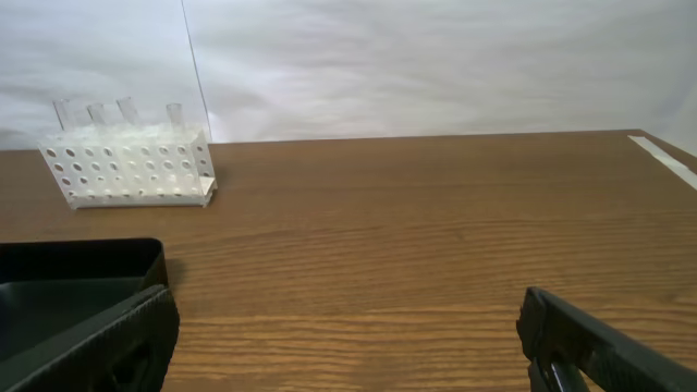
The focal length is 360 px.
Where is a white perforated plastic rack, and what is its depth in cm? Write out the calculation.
Location: (132, 163)
Edges: (43, 155), (208, 150)
Size in pixels = √((208 - 43)² + (155 - 150)²) = 165 px
Actual size ≈ 19.0 cm
Distance = focal length × actual size / size in pixels = 360 × 19.0 / 165 = 41.5 cm
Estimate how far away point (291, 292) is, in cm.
32.9
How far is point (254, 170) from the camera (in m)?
0.535
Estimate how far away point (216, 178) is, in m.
0.516
